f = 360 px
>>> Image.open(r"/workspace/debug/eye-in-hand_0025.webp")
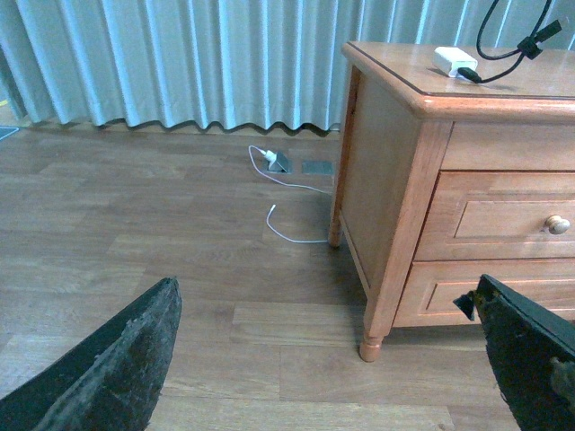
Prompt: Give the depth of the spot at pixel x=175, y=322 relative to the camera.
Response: 99 mm.

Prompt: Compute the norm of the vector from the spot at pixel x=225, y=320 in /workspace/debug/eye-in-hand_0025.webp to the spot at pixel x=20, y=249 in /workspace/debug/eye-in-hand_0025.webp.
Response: 618 mm.

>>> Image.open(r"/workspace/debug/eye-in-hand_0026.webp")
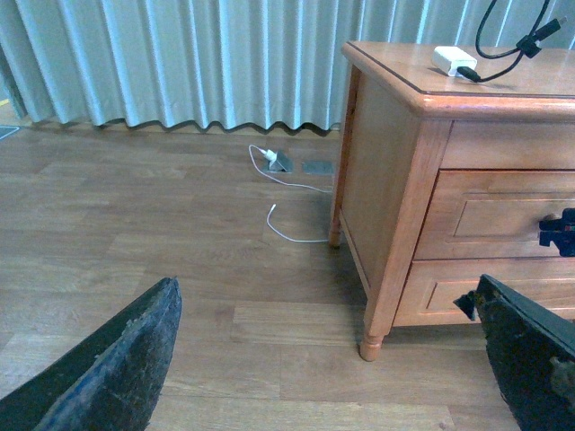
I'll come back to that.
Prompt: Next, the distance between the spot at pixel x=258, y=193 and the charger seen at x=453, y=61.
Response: 841 mm.

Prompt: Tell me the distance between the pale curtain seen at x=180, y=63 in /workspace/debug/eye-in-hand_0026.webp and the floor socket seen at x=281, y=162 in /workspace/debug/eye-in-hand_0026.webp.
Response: 616 mm.

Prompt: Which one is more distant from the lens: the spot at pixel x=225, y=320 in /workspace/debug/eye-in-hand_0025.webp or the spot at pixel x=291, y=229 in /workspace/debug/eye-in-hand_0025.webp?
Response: The spot at pixel x=291, y=229 in /workspace/debug/eye-in-hand_0025.webp.

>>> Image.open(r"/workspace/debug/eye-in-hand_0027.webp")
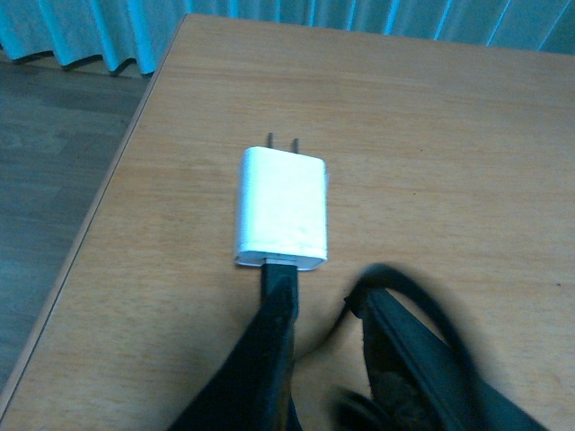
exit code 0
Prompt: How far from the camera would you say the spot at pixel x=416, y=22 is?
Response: 1076 mm.

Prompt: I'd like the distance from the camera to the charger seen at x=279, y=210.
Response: 157 mm.

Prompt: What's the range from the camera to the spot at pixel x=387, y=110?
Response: 280 mm.

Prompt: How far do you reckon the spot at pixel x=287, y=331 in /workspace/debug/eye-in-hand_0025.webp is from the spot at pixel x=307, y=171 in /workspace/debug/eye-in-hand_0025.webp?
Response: 760 mm.

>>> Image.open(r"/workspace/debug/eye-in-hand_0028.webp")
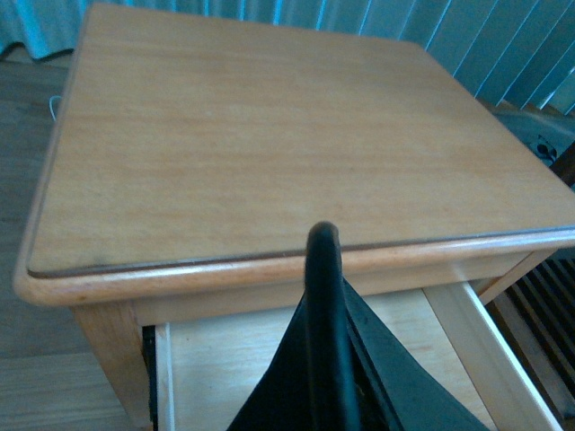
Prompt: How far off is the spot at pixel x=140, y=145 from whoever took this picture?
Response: 282 mm.

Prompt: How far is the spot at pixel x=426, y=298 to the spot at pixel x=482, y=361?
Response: 107 mm.

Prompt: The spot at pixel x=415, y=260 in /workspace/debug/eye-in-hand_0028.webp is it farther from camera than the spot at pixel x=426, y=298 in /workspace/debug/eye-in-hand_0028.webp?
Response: No.

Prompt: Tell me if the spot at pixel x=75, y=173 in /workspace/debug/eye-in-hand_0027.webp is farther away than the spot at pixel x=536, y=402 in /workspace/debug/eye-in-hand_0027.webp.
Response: Yes.

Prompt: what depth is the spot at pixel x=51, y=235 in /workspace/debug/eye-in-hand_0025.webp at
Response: 992 mm.

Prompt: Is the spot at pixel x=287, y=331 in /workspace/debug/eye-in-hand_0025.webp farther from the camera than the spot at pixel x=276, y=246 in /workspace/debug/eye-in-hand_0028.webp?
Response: Yes.

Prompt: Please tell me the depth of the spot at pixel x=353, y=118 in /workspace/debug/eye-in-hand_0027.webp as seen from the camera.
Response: 265 mm.

